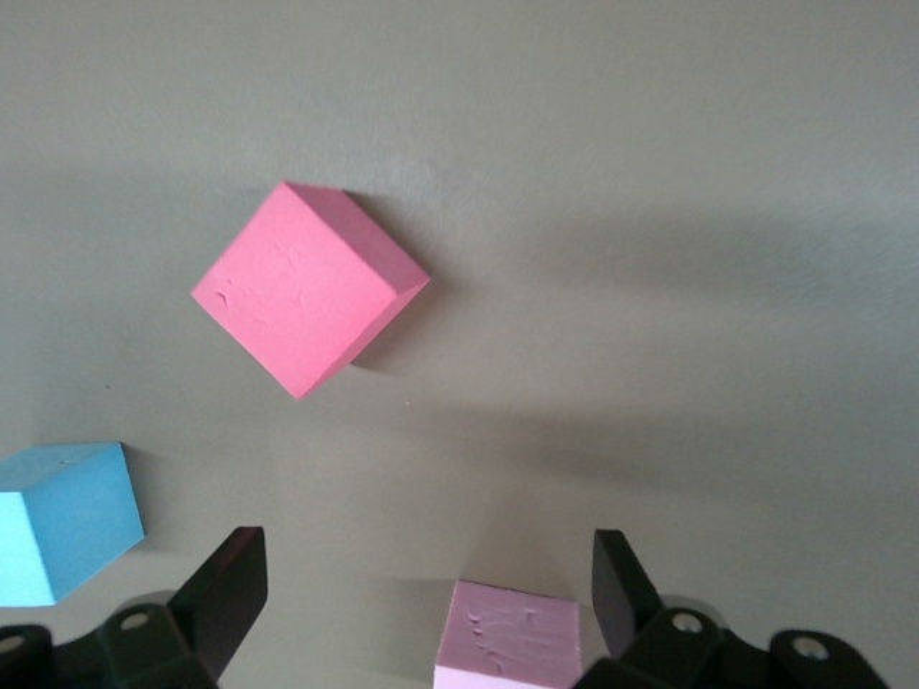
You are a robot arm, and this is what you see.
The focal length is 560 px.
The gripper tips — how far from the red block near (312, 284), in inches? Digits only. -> 4.2
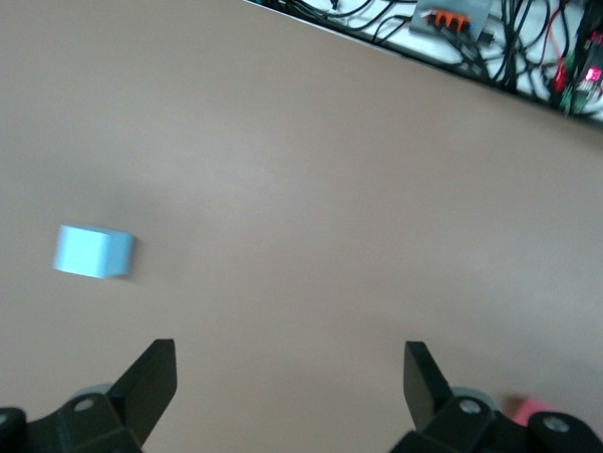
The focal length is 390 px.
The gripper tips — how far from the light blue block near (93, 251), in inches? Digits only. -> 17.5
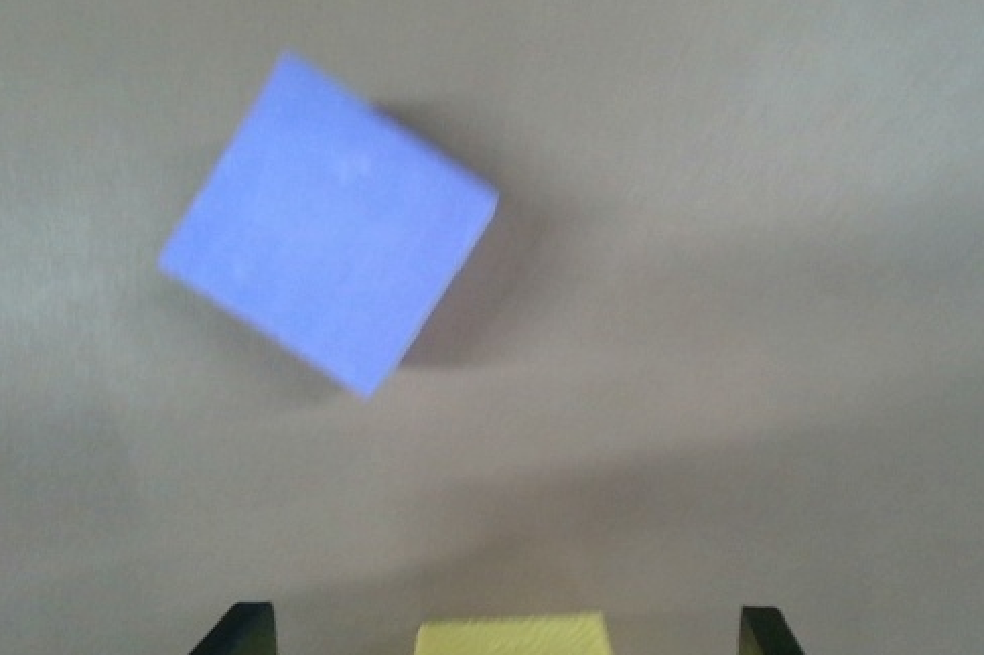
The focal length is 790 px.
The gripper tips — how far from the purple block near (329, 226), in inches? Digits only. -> 4.2
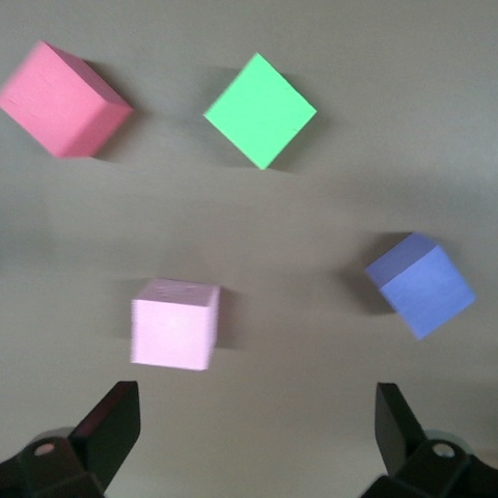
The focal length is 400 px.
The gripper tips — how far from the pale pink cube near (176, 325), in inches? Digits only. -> 7.7
